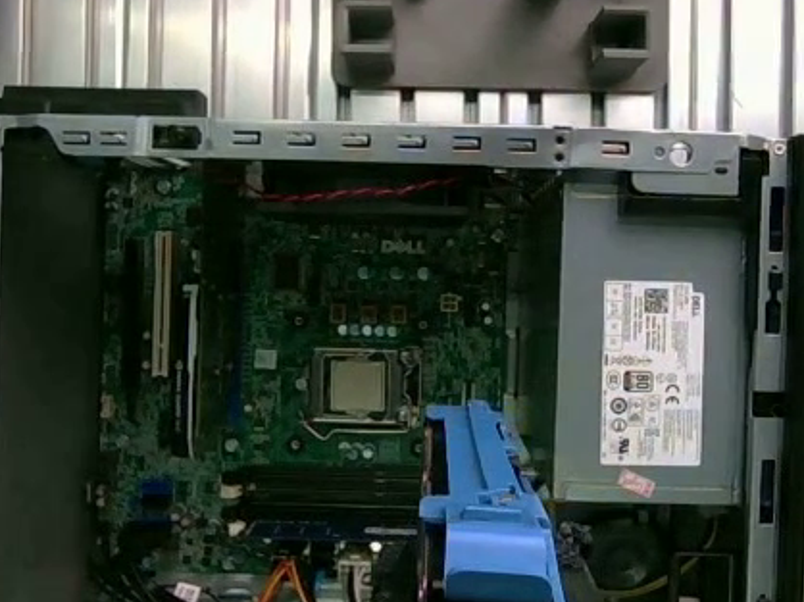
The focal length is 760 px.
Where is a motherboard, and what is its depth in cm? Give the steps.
Position in the image: (287, 335)
Opposite edges: (102, 365), (504, 383)
Apparent size = √((504 - 102)² + (383 - 365)²) = 402 px
Real size ≈ 24.2 cm
Distance = focal length · real size / apparent size = 760 · 24.2 / 402 = 45.8 cm
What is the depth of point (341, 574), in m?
0.436
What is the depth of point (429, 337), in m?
0.458
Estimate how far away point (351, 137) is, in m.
0.302
